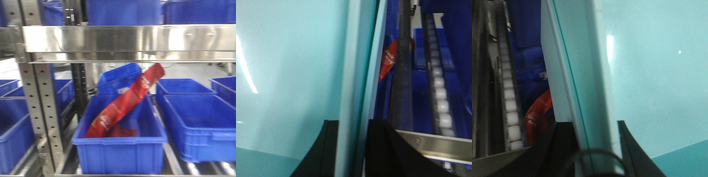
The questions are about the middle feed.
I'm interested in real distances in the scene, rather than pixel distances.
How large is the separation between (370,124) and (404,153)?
3.3 centimetres

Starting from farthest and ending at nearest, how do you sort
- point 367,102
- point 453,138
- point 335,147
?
point 453,138 > point 367,102 > point 335,147

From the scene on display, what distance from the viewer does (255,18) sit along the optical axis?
219 mm

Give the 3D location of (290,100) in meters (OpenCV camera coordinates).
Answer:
(-0.071, 0.020, 0.205)

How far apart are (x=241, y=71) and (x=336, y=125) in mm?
170

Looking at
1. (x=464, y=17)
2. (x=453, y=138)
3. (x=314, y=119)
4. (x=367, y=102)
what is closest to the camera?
(x=367, y=102)

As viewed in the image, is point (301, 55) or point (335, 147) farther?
point (301, 55)

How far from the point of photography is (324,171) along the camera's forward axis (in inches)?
2.69

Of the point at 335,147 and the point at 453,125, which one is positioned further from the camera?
the point at 453,125

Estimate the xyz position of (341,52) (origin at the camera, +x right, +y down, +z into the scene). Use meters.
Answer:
(-0.015, -0.034, 0.205)

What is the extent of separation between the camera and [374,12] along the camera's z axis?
0.14 metres

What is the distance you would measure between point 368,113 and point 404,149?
0.123 feet

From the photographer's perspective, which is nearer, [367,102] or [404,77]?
[367,102]

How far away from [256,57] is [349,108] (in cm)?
16.9

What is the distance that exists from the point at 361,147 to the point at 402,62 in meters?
0.38

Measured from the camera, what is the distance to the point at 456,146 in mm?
325

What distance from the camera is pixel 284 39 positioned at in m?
0.22

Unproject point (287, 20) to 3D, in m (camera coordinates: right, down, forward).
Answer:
(-0.080, -0.074, 0.218)

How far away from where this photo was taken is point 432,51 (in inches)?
20.25

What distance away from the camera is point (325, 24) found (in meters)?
0.21

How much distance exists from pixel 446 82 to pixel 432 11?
1.021ft

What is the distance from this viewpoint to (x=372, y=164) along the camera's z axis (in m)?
0.08

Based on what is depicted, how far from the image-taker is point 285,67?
211 mm
